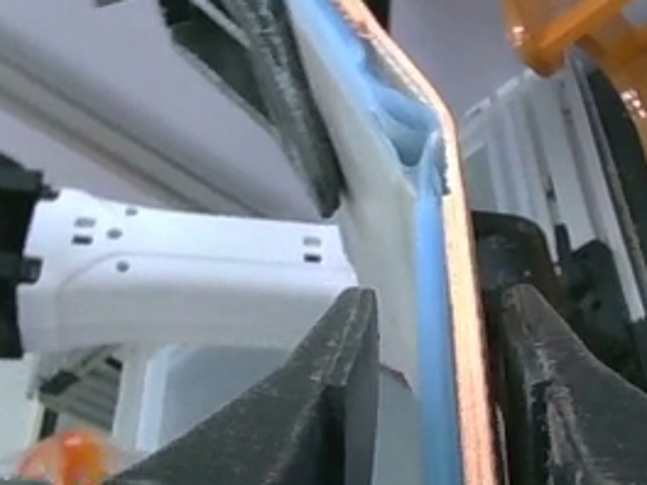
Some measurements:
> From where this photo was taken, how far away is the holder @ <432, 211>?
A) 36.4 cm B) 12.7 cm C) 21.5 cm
B) 12.7 cm
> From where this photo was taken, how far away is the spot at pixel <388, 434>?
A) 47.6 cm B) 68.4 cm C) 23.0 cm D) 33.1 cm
B) 68.4 cm
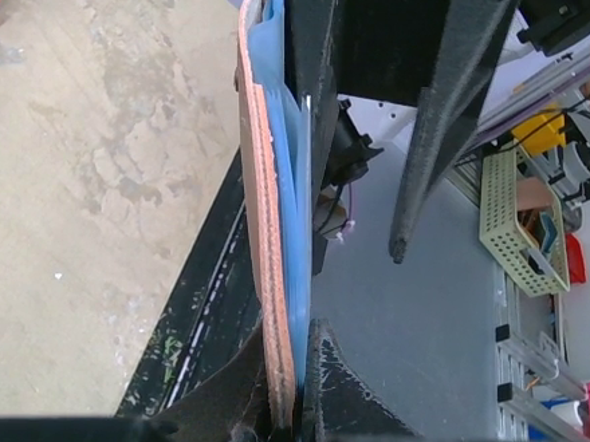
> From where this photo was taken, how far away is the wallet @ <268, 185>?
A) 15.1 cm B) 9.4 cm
B) 9.4 cm
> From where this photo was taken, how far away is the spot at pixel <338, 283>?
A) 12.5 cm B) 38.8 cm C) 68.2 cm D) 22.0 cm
C) 68.2 cm
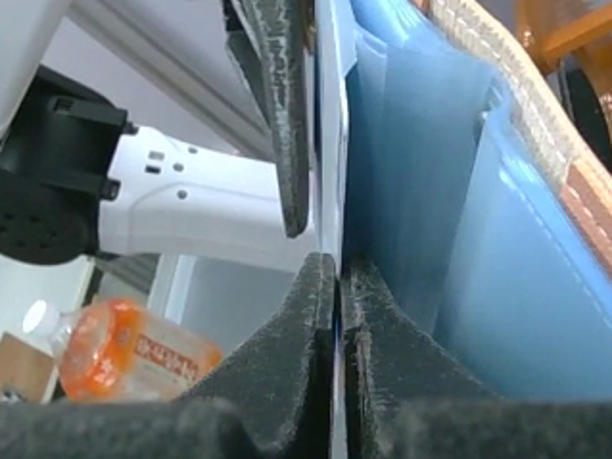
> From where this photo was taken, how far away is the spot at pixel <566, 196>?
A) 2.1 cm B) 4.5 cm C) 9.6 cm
C) 9.6 cm
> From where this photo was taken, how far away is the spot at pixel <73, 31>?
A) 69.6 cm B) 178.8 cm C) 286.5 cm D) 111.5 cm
A) 69.6 cm
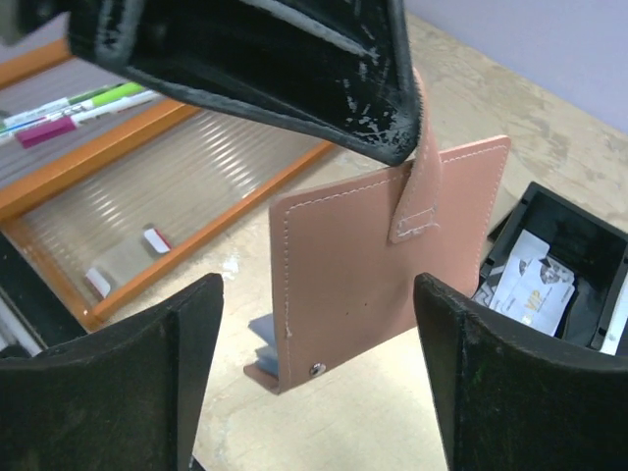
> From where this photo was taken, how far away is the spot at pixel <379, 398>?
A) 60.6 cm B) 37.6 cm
B) 37.6 cm
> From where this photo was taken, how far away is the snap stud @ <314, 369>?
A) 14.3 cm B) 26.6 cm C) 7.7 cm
A) 14.3 cm
